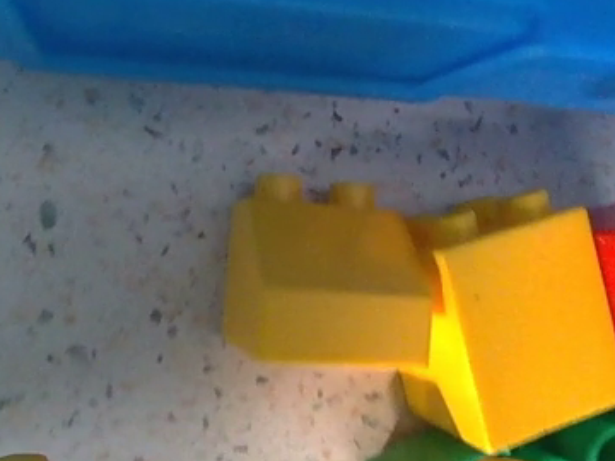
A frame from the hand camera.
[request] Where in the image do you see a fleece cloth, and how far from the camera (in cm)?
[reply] Not visible
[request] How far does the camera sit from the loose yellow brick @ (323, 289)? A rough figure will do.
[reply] About 11cm
